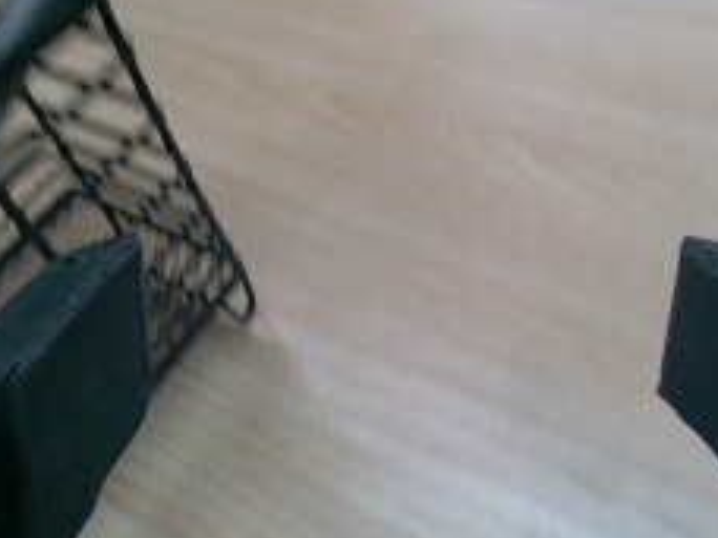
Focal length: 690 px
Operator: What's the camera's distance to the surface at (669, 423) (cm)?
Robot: About 20.1 centimeters
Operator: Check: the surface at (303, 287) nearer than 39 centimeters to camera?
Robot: Yes
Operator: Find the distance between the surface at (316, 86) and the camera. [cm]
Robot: About 31.4 centimeters
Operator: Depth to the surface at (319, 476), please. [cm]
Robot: About 20.8 centimeters
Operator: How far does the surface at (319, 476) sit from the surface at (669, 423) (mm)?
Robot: About 103 millimeters
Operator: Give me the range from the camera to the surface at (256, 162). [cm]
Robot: About 29.0 centimeters
